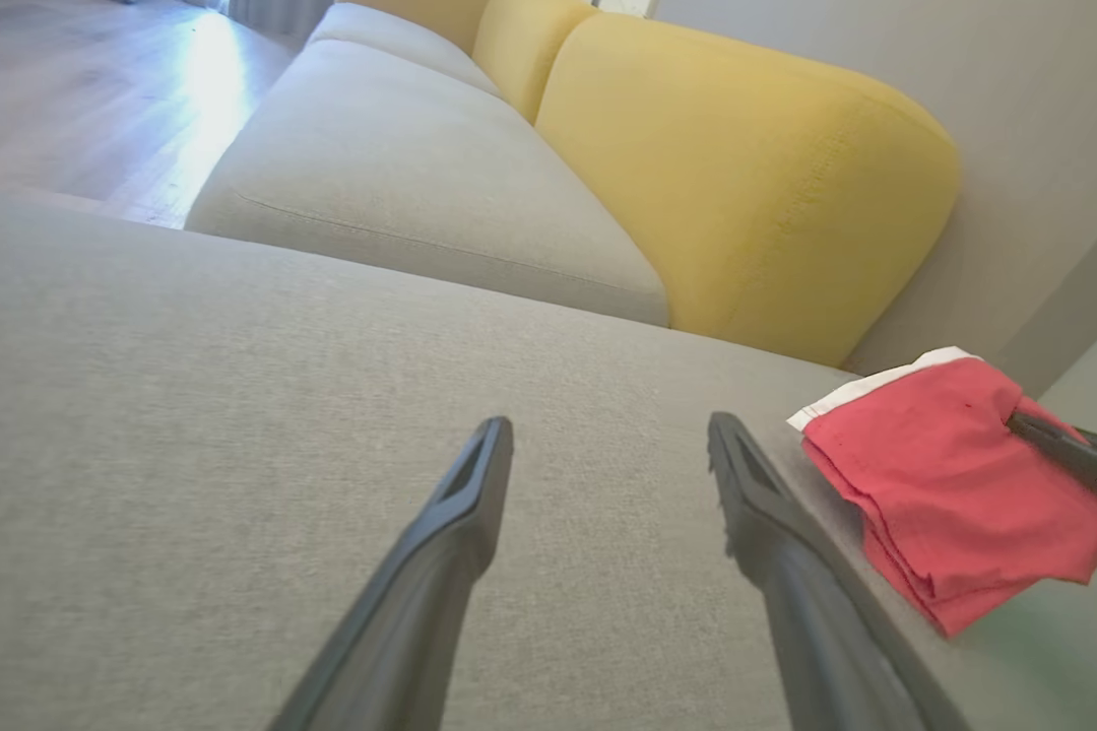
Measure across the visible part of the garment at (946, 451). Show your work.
True size ≈ 14.0 cm
Opposite edges: (900, 371), (1024, 588)
Apparent size = √((1024 - 900)² + (588 - 371)²) = 250 px
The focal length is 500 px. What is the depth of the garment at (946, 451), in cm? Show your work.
Depth = focal length × true size / apparent size = 500 × 14.0 / 250 = 28.0 cm
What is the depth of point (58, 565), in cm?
13.8
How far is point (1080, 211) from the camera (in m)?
0.592
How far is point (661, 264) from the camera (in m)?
0.796
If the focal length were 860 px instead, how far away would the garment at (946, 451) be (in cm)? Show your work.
Depth = focal length × true size / apparent size = 860 × 14.0 / 250 = 48.2 cm
